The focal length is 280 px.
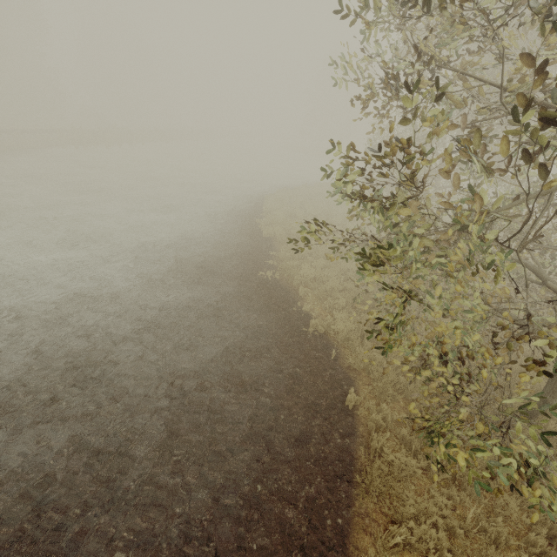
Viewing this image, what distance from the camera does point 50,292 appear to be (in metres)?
7.84

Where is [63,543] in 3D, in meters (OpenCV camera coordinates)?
(-2.72, 3.35, 3.52)

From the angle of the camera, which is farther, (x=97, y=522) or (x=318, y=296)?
(x=318, y=296)

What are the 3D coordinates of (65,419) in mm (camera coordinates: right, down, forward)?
(-3713, 2452, 4859)

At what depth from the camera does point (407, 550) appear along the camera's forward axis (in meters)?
3.82

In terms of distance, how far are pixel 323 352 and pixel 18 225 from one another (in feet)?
42.9

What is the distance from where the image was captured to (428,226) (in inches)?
132

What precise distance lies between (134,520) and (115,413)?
180 cm

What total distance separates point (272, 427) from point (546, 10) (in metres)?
6.00

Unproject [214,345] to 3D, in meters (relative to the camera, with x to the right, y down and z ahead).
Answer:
(-1.56, 1.62, 6.79)

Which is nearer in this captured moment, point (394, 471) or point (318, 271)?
point (394, 471)

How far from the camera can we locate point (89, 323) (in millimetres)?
6961

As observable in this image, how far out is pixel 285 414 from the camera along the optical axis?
5395 millimetres

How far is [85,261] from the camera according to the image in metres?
9.51

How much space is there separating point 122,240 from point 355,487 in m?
11.2

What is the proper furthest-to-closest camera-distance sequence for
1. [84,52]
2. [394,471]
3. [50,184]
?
[84,52]
[50,184]
[394,471]

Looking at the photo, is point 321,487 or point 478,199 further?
point 321,487

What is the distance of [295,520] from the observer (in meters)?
3.97

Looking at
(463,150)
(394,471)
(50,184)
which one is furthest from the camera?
(50,184)
